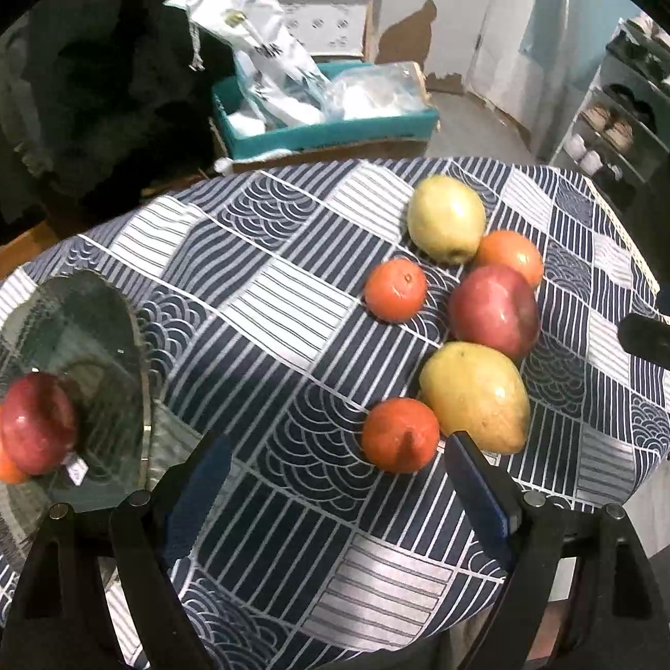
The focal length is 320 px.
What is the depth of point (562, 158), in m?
0.805
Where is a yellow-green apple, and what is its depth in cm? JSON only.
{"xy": [447, 217], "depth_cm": 22.3}
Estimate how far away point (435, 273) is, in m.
0.263
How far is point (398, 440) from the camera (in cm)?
16.1
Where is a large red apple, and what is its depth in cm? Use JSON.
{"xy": [493, 310], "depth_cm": 18.4}
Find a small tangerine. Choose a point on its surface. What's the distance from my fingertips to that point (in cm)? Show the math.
Where the fingertips would meet: pixel (335, 429), depth ≈ 13.1 cm
Small tangerine: pixel (395, 290), depth ≈ 20.5 cm
Ahead = object depth - fingertip depth = 20.5 - 13.1 = 7.4 cm
Right of the fingertips ≈ 4.0 cm
Down from the fingertips ≈ -7.3 cm
Straight-line distance = sqrt(ahead^2 + right^2 + down^2) = sqrt(7.4^2 + 4.0^2 + (-7.3)^2) = 11.1 cm
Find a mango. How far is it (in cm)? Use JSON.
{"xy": [475, 395], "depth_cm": 16.1}
